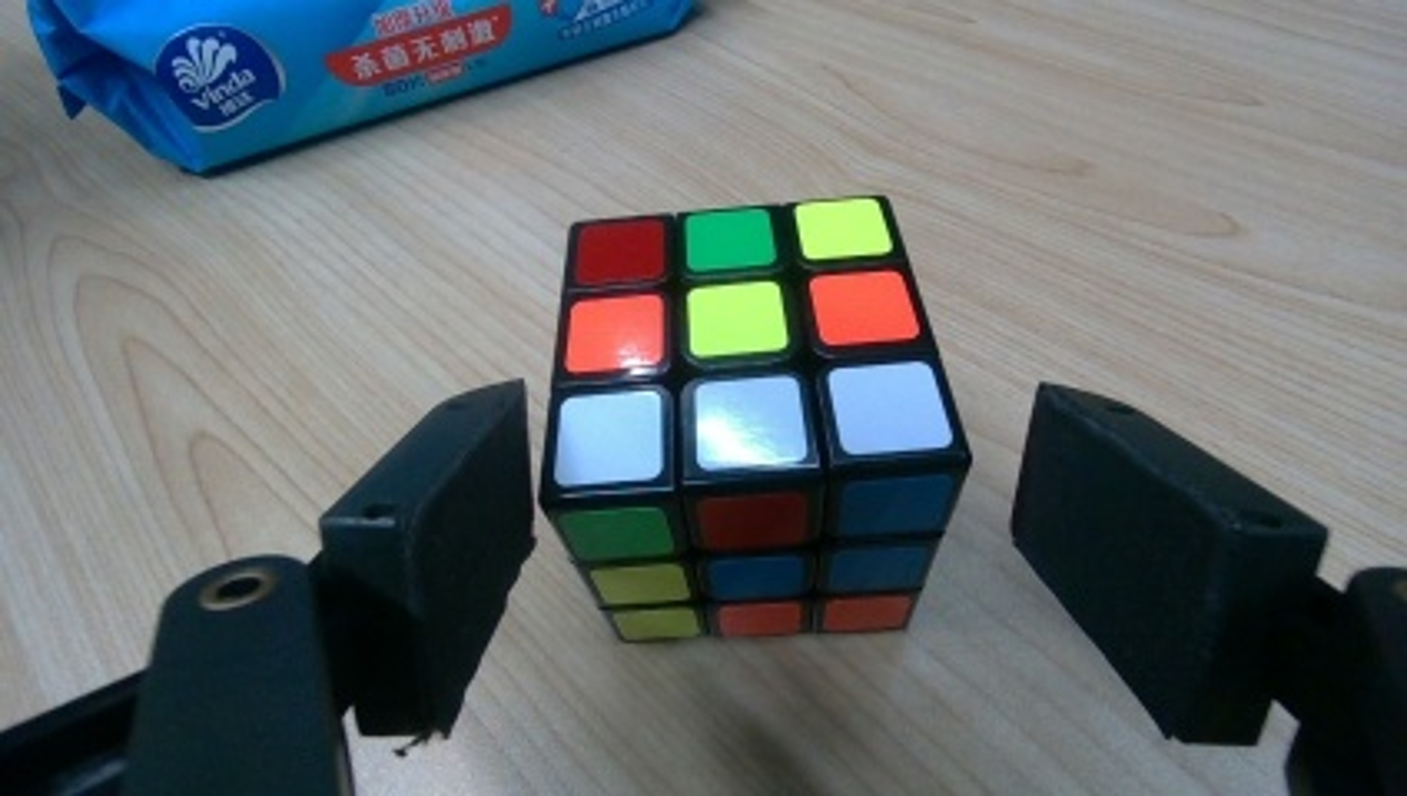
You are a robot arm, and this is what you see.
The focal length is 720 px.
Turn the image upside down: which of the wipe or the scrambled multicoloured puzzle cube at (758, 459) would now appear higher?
the scrambled multicoloured puzzle cube
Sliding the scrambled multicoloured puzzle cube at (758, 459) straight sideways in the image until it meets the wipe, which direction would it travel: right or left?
left
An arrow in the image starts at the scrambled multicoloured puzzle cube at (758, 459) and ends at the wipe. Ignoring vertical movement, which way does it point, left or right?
left
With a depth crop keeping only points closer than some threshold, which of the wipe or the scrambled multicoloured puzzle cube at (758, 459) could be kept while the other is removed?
the scrambled multicoloured puzzle cube
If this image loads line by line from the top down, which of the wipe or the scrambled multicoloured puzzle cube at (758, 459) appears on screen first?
the wipe
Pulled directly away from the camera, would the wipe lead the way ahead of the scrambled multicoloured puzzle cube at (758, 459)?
yes
